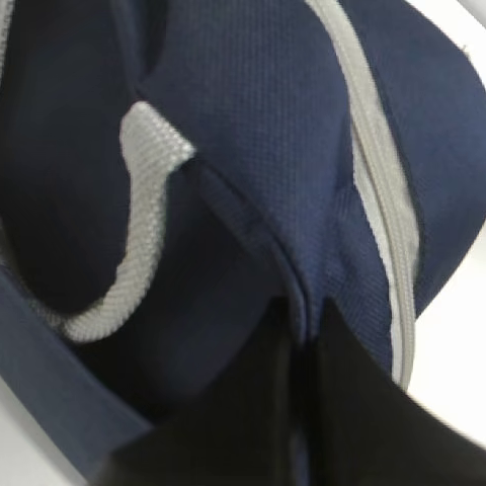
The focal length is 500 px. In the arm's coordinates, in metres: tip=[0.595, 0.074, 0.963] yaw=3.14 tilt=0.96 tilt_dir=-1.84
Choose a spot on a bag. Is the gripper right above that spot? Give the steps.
Bag: pixel (199, 167)
Spot straight below the gripper: (170, 457)
Error right in the picture ≈ -0.033 m (as if seen from straight overhead; perspective puts the point's pixel right of the landing spot)
Error up in the picture ≈ 0.034 m
Picture right, in the arm's axes = (cos(yaw), sin(yaw)) = (cos(3.14), sin(3.14)) = (-1.000, 0.002)
Picture up, in the arm's axes = (-sin(yaw), cos(yaw)) = (-0.002, -1.000)
Move = error right · picture right + error up · picture up = -0.033 · (-1.000, 0.002) + 0.034 · (-0.002, -1.000) = (0.033, -0.034) m
Target = tip + move = (0.595, 0.074) + (0.033, -0.034) = (0.628, 0.040) m
Length of the move = √(0.033² + (-0.034)²) = 0.047 m
Lined up (within 0.02 m)? 0.047 ≥ 0.02, so no
